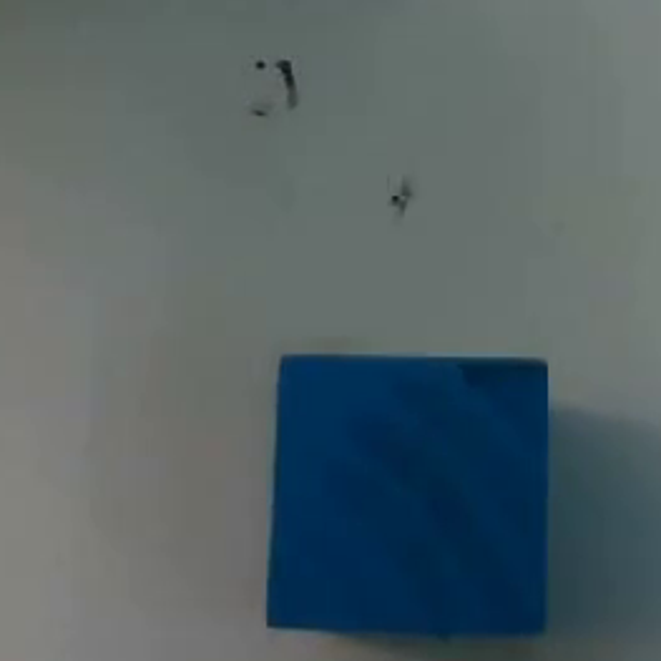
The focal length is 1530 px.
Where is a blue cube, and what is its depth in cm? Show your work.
Location: (408, 488)
Edge pixels: (406, 632), (411, 358)
Size in pixels = √((411 − 406)² + (632 − 358)²) = 274 px
Physical size ≈ 4.9 cm
Depth = focal length × physical size / size in pixels = 1530 × 4.9 / 274 = 27.4 cm
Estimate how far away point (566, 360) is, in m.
0.326
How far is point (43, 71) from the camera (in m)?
0.343
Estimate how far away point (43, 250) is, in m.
0.335
